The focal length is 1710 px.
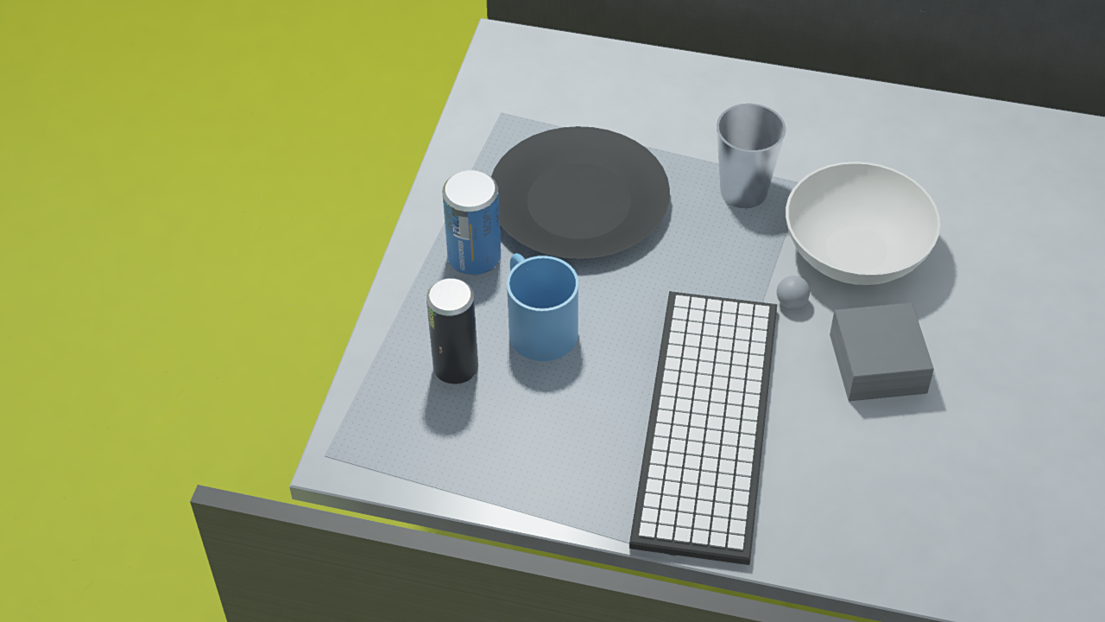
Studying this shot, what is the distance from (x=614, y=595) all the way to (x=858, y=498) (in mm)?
426

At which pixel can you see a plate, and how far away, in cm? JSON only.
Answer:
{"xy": [580, 192], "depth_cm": 217.5}

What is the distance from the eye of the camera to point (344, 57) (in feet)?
11.494

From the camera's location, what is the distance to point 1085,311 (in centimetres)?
205.2

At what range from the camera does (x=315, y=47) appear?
3.522 m

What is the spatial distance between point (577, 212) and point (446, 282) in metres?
0.300

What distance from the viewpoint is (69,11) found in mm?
3600

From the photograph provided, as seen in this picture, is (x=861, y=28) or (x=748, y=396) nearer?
(x=748, y=396)

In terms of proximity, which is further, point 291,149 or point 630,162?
point 291,149

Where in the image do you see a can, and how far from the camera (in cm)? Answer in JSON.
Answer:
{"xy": [471, 222], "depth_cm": 201.5}

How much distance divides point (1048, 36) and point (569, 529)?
96.4 centimetres

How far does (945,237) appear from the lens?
2.129m

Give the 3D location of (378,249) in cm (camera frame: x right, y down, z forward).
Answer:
(-32.2, -11.4, 317.0)

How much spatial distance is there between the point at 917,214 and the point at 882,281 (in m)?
0.128

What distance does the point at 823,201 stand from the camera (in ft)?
7.009

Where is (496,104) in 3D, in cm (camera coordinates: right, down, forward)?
(-7.4, -27.4, 228.5)

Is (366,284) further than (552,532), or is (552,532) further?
(366,284)

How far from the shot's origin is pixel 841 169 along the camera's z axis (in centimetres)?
212.8

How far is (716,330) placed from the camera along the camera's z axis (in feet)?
6.608
